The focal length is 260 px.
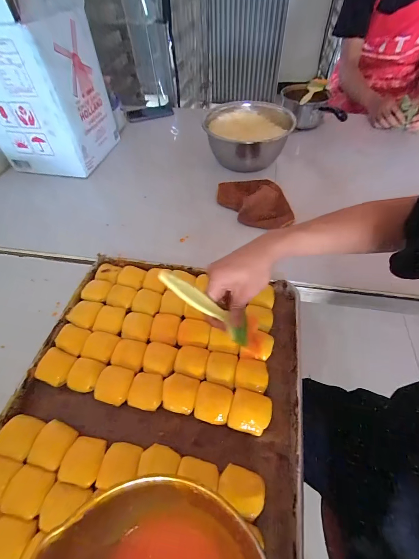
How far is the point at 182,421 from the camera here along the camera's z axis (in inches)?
14.70

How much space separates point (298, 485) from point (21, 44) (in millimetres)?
870

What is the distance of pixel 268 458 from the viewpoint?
0.342m

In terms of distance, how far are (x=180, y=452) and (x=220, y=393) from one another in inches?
3.53

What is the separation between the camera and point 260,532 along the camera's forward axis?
0.289 m

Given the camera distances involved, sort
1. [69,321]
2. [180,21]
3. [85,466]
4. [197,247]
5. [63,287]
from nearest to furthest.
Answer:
[85,466], [69,321], [63,287], [197,247], [180,21]

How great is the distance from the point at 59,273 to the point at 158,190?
492 mm

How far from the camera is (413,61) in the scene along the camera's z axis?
1.050 meters

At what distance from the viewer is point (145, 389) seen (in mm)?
386

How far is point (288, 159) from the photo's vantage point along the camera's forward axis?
89.9 cm

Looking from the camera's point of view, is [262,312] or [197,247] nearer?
[262,312]

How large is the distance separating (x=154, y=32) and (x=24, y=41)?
52.4 centimetres

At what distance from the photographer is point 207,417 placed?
1.195ft

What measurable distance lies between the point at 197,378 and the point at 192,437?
0.076m

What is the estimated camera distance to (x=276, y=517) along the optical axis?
301 mm

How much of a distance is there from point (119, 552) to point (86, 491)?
94 millimetres

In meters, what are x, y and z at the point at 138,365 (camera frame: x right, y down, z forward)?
(-0.110, 0.133, 0.404)

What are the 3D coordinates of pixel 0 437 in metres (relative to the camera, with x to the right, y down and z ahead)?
(-0.280, 0.211, 0.351)

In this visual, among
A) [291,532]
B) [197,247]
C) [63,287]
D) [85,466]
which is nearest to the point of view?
[291,532]

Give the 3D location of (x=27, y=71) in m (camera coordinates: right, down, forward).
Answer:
(-0.380, -0.434, 0.549)

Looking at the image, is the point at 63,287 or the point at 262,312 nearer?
the point at 262,312

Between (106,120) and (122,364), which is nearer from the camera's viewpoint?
(122,364)

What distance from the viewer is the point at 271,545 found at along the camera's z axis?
28.2cm
